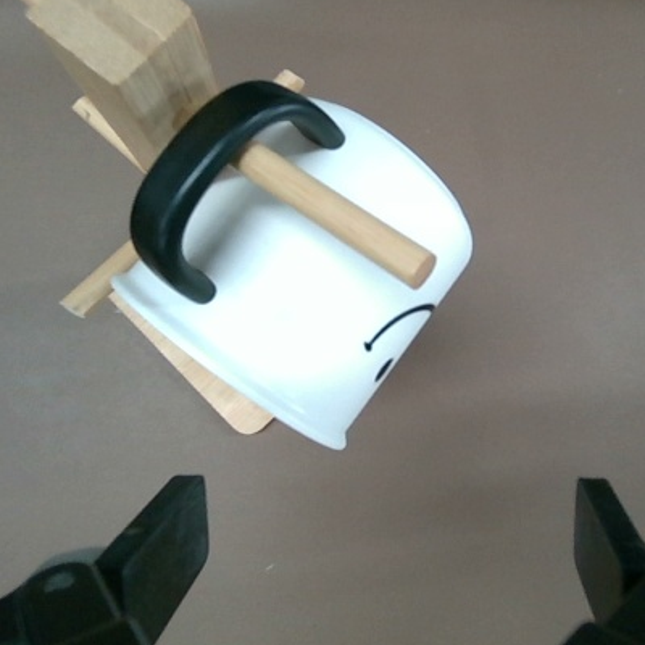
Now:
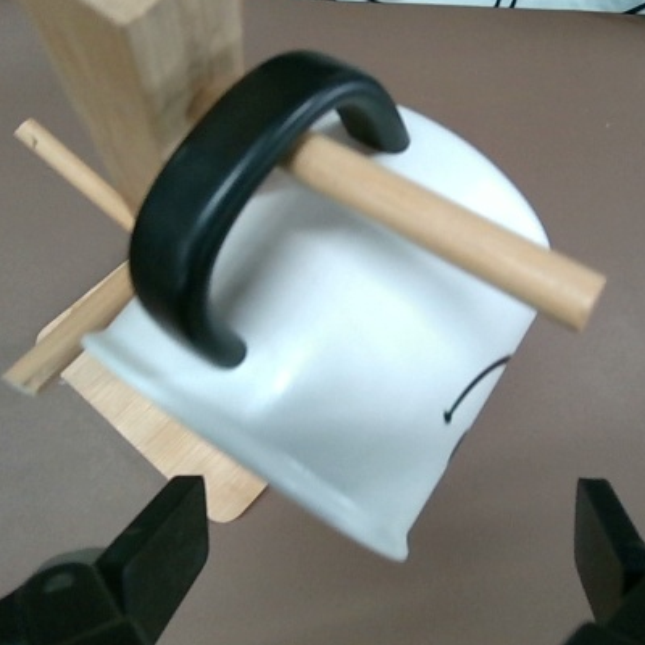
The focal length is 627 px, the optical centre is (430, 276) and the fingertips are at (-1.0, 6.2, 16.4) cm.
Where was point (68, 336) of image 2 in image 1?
[107, 274]
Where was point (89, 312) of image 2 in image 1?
[121, 258]
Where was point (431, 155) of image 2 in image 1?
[363, 149]
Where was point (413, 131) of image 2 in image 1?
[348, 131]
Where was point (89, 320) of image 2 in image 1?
[121, 264]
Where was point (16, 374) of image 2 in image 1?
[69, 302]
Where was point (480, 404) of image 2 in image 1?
[406, 341]
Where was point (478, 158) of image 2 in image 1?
[403, 151]
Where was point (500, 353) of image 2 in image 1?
[420, 301]
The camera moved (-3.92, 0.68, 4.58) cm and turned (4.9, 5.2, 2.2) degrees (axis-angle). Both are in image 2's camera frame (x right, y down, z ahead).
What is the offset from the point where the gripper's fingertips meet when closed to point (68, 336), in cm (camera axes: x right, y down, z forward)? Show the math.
In image 1: (107, 274)
Lens distortion: small
Without the rotation = (107, 274) rotated by (-4.9, -5.2, -2.2) degrees = (31, 343)
Parallax in x = 31 - 68 = -37 px
Pixels from centre = 31 - 430 = -399 px
Depth = (focal length * move right - pixels from centre * move ahead) / parallax = (627 * (-3.92) - (-399) * 4.58) / (-37) = (-2457.84 - (-1827.42)) / (-37) = -630.42 / (-37) = 17.0 cm
Right of the camera = (x - centre x) * depth / focal length = (68 - 430) * 17.0 / 627 = -9.8 cm
Down from the camera = (y - centre y) * depth / focal length = (336 - 276) * 17.0 / 627 = 1.6 cm
From the fingertips = (right, down, depth) - fingertips = (-9.8, 1.6, 17.0) - (-1.0, 6.2, 16.4) = (-8.8, -4.6, 0.6) cm
Is that point where the fingertips would close? no
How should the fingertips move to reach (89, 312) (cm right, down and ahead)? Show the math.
In image 1: (121, 258)
Lens distortion: small
Without the rotation = (121, 258) rotated by (-4.9, -5.2, -2.2) degrees = (47, 326)
Parallax in x = 47 - 89 = -42 px
Pixels from centre = 47 - 430 = -383 px
Depth = (focal length * move right - pixels from centre * move ahead) / parallax = (627 * (-3.92) - (-383) * 4.58) / (-42) = (-2457.84 - (-1754.14)) / (-42) = -703.7 / (-42) = 16.8 cm
Right of the camera = (x - centre x) * depth / focal length = (89 - 430) * 16.8 / 627 = -9.1 cm
Down from the camera = (y - centre y) * depth / focal length = (312 - 276) * 16.8 / 627 = 1.0 cm
From the fingertips = (right, down, depth) - fingertips = (-9.1, 1.0, 16.8) - (-1.0, 6.2, 16.4) = (-8.1, -5.2, 0.4) cm
Is that point where the fingertips would close? no
